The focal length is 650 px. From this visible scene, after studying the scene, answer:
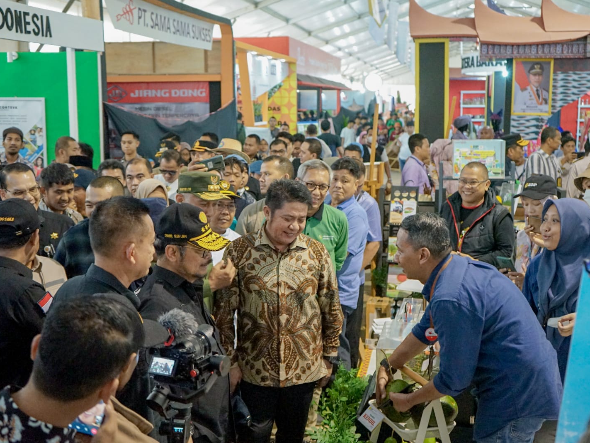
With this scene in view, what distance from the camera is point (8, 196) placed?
13.0 feet

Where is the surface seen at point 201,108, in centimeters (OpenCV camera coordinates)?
(-158, -190, 1106)

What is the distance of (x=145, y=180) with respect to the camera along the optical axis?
179 inches

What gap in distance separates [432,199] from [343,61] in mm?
30052

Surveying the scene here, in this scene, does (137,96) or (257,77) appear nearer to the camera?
(137,96)

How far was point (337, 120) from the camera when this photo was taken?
20.1 m

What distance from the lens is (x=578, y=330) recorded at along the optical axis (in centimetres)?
156

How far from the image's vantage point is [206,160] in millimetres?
4444

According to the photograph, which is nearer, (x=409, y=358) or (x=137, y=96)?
(x=409, y=358)

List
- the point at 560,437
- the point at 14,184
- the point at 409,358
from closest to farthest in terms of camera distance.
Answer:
the point at 560,437 → the point at 409,358 → the point at 14,184

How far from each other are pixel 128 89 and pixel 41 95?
3.53 meters

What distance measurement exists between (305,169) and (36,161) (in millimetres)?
4800

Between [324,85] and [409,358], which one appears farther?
[324,85]

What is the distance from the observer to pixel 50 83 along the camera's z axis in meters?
7.89

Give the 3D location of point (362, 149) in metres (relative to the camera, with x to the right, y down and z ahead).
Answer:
(0.90, -0.96, 8.74)

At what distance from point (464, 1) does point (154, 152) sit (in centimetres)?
2128

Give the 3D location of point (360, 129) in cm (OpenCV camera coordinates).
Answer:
(199, -276, 1969)

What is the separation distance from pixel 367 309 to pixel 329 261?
9.91 feet

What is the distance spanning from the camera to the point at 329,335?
3.20 meters

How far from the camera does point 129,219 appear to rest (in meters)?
2.25

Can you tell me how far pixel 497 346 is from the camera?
95.4 inches

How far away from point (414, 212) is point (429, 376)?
3348 mm

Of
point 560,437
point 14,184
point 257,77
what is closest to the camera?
point 560,437
